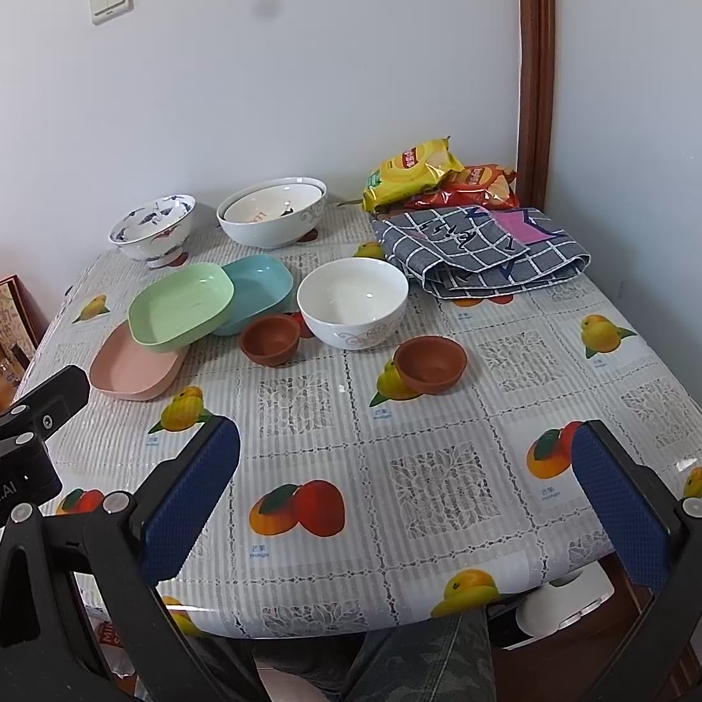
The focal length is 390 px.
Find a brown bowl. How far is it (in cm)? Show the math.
Position in the image: (430, 365)
Endpoints: (394, 364), (466, 364)
Apparent size = 466 - 394 = 72 px
Physical size ~ 7.1 cm
Distance from the camera = focal length * physical size / apparent size = 390 * 7.1 / 72 = 38.5 cm
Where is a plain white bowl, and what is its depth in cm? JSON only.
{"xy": [353, 302], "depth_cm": 47.8}
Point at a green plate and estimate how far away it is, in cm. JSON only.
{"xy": [183, 308], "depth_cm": 45.5}
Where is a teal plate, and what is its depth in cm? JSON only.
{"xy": [261, 279], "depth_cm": 54.0}
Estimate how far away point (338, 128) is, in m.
0.691
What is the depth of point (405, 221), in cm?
58.3
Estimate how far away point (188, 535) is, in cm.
7.2
